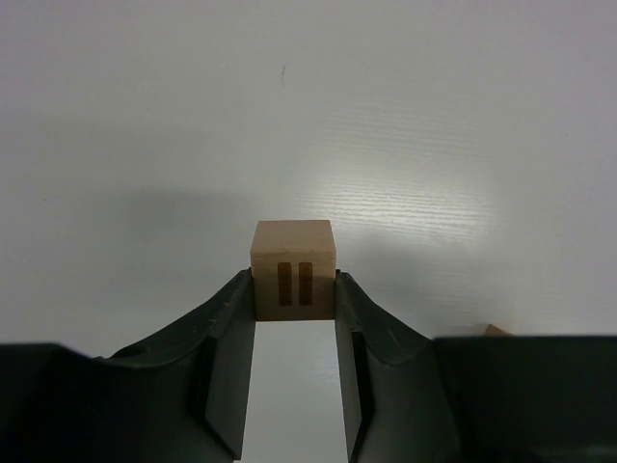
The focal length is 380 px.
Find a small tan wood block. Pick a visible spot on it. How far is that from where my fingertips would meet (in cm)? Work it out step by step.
Where the fingertips would meet: pixel (295, 279), depth ~ 14.9 cm
Small tan wood block: pixel (292, 251), depth ~ 13.3 cm
Ahead = object depth - fingertip depth = 13.3 - 14.9 = -1.6 cm
Right of the fingertips ~ 0.0 cm
Down from the fingertips ~ -1.2 cm
Distance = sqrt(ahead**2 + right**2 + down**2) = sqrt((-1.6)**2 + 0.0**2 + (-1.2)**2) = 2.0 cm
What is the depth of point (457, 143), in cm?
32.6
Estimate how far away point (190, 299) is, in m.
0.314
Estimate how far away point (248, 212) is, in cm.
31.2
